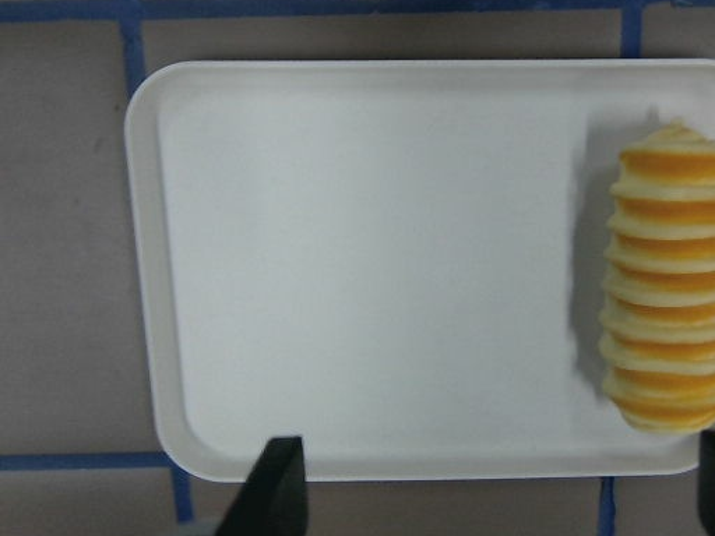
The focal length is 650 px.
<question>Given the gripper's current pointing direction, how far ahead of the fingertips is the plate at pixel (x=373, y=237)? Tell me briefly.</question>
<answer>0.180 meters more.</answer>
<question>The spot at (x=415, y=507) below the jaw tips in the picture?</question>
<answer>Yes.</answer>
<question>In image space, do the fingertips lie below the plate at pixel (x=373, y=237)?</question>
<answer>Yes.</answer>
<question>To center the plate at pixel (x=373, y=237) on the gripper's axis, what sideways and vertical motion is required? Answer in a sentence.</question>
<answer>The gripper should go 0.052 meters to the left and 0.025 meters up.</answer>
